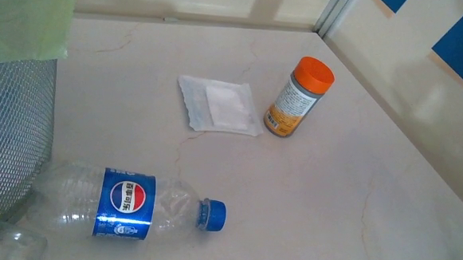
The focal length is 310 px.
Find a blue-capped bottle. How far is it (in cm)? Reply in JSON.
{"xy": [82, 199], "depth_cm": 23.4}
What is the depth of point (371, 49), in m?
0.717
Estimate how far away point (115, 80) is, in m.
0.389
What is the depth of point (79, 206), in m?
0.233
